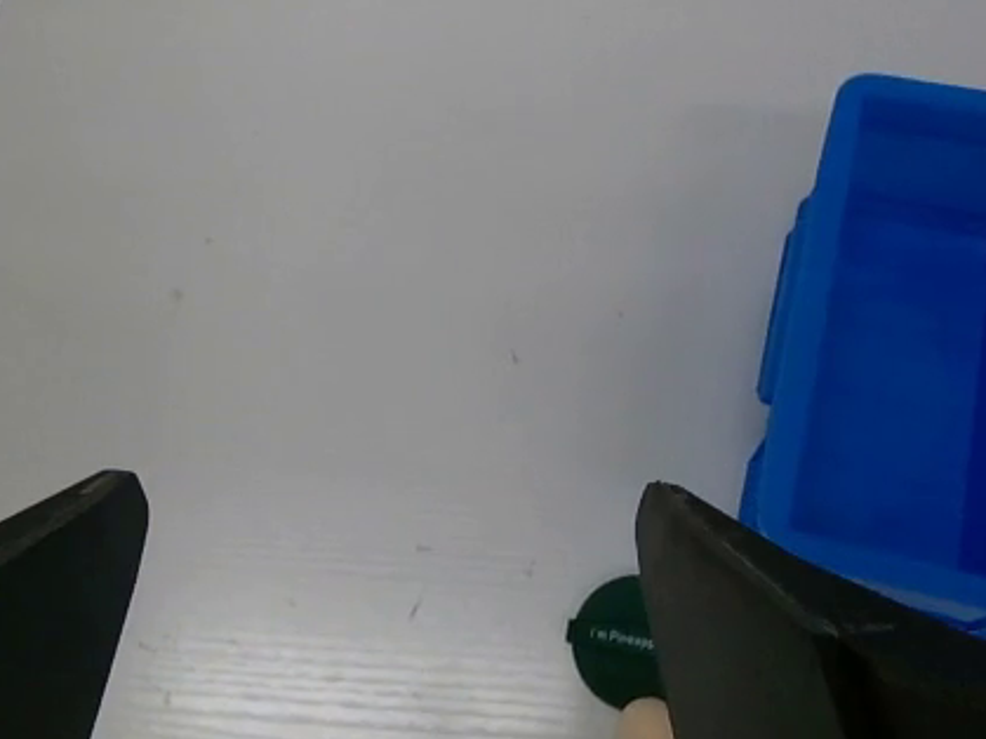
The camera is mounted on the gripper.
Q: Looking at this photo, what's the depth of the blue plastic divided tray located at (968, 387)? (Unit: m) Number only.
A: 0.385
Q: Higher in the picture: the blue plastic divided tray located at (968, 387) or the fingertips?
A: the blue plastic divided tray located at (968, 387)
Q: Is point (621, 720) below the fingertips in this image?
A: yes
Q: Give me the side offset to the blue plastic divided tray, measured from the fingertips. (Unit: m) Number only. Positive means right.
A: 0.234
